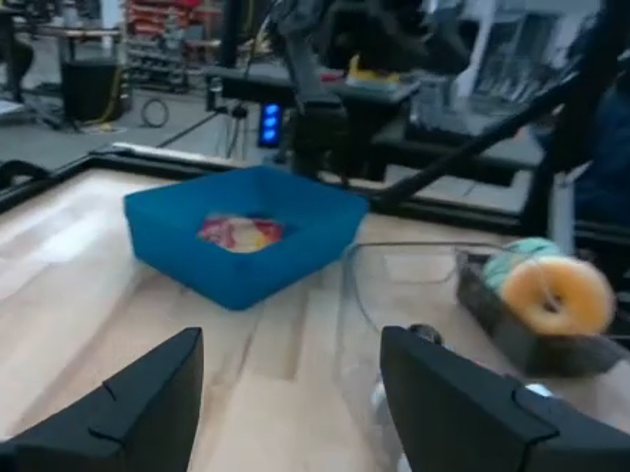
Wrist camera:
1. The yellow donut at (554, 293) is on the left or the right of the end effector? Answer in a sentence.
In this image, the yellow donut at (554, 293) sits on the gripper's right.
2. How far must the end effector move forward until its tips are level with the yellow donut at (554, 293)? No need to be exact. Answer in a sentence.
The approach depth from the fingertips to the yellow donut at (554, 293) is about 10 in.
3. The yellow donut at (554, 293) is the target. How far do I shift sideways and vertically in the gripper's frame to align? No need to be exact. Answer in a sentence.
In the gripper's own frame, pointing the fingers straight at the yellow donut at (554, 293) calls for a shift of 10 in right and 4 in down.
